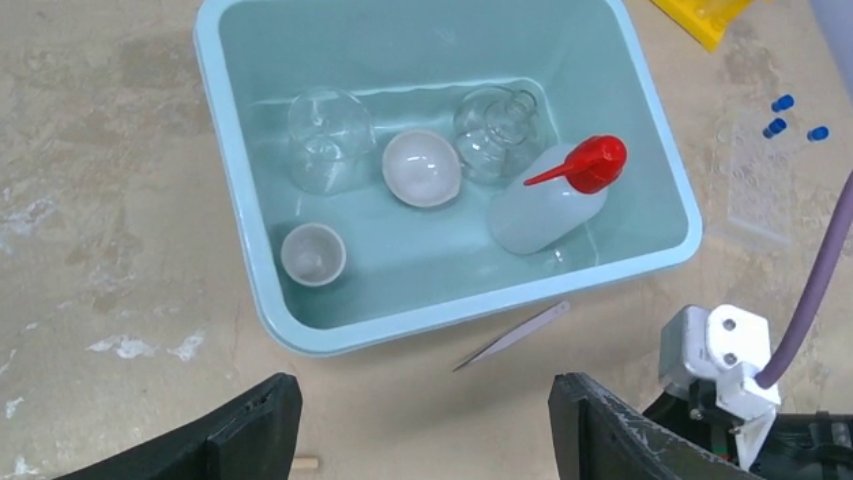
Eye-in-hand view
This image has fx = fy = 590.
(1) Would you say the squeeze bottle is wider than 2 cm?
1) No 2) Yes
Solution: 2
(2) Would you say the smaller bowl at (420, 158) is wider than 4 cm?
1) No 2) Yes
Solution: 2
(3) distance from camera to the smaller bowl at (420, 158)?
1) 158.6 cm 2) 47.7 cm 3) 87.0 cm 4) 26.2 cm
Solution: 2
